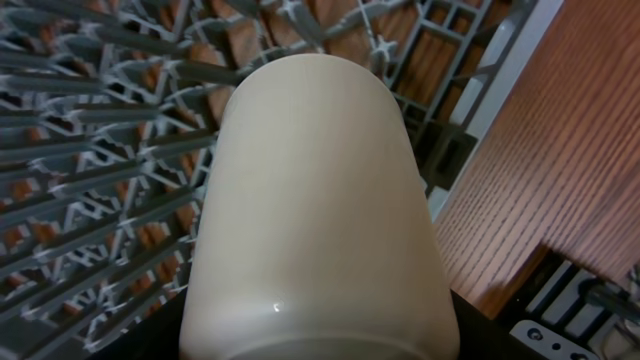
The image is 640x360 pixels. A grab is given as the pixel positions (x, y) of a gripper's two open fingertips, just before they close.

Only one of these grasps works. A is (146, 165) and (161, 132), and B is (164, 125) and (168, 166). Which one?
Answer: B

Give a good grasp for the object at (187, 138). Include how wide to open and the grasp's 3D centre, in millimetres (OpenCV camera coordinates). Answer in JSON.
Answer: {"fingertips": [[169, 120], [181, 170]], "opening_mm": 41, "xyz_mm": [-116, -27, 264]}

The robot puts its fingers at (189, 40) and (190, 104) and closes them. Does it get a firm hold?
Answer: Yes

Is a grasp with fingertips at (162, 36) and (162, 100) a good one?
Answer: No

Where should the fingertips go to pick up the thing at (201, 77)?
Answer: [[189, 49], [189, 95]]

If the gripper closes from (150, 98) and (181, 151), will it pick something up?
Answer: No

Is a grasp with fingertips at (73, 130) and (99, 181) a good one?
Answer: No

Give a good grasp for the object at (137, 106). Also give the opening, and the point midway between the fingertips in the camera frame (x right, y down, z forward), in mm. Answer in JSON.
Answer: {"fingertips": [[105, 86], [134, 139]], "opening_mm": 47, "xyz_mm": [-161, -53, 264]}

